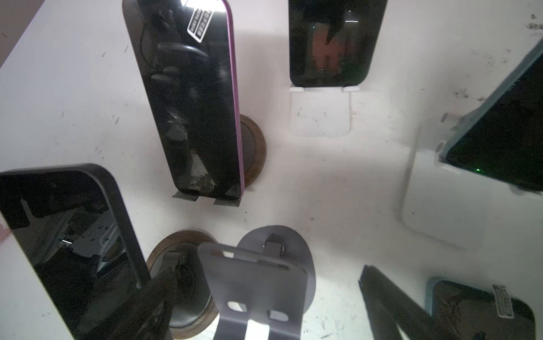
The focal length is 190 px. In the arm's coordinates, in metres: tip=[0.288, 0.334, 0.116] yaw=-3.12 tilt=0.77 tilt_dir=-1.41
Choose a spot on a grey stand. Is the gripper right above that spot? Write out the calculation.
Grey stand: at (261, 280)
Where the gripper would land: (271, 276)
Error right in the picture ≈ -0.007 m
Error up in the picture ≈ -0.003 m
Picture right, in the arm's axes = (cos(yaw), sin(yaw)) = (cos(-3.12), sin(-3.12)) = (-1.000, -0.022)
Picture up, in the arm's axes = (-sin(yaw), cos(yaw)) = (0.022, -1.000)
Move = error right × picture right + error up × picture up = -0.007 × (-1.000, -0.022) + (-0.003) × (0.022, -1.000) = (0.007, 0.003) m
Target = tip + move = (0.288, 0.334) + (0.007, 0.003) = (0.295, 0.337) m
Length of the move = √(0.007² + 0.003²) = 0.008 m
Lined up (within 0.02 m)? 0.008 < 0.02, so yes
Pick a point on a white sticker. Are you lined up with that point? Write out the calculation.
White sticker: at (200, 19)
Where the gripper would land: (271, 276)
Error right in the picture ≈ -0.039 m
Error up in the picture ≈ 0.133 m
Picture right, in the arm's axes = (cos(yaw), sin(yaw)) = (cos(-3.12), sin(-3.12)) = (-1.000, -0.022)
Picture up, in the arm's axes = (-sin(yaw), cos(yaw)) = (0.022, -1.000)
Move = error right × picture right + error up × picture up = -0.039 × (-1.000, -0.022) + 0.133 × (0.022, -1.000) = (0.042, -0.132) m
Target = tip + move = (0.288, 0.334) + (0.042, -0.132) = (0.330, 0.202) m
Length of the move = √(0.042² + (-0.132)²) = 0.139 m
Lined up (within 0.02 m)? 0.139 ≥ 0.02, so no
